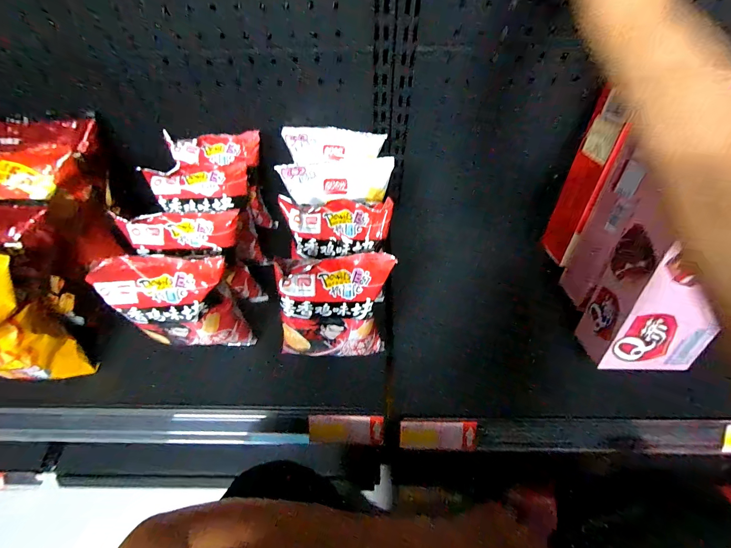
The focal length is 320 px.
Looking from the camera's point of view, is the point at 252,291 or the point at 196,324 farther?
the point at 252,291

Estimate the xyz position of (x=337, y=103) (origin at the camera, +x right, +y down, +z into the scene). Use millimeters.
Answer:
(-36, -222, 416)

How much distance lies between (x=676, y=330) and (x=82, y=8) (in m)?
0.72

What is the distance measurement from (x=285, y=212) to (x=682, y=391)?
515 millimetres

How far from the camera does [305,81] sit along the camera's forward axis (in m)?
0.39

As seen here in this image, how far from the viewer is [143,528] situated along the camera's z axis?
0.876 feet

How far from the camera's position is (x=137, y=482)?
2.292 feet

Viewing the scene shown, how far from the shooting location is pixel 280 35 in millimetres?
352

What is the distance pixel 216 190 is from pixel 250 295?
0.15 meters

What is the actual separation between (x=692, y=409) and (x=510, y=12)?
48.5 cm

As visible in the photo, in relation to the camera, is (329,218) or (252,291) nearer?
(329,218)

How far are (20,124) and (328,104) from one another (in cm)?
42.5

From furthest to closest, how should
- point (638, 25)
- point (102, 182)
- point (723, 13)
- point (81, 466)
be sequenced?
point (81, 466)
point (102, 182)
point (723, 13)
point (638, 25)

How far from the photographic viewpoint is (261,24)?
34.4 centimetres

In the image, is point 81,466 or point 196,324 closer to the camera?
point 196,324

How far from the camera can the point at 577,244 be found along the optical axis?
0.43 meters

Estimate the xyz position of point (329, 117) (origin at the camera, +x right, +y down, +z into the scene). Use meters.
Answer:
(-0.048, -0.210, 0.429)

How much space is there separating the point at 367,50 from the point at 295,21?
0.08 metres

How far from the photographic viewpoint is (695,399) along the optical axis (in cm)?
37.3

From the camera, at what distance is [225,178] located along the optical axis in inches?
16.37

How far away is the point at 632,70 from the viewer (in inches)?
7.92

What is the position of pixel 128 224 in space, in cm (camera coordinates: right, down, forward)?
(-26.6, -5.5, 36.1)

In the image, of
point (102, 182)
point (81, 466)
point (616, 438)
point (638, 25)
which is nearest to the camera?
point (638, 25)
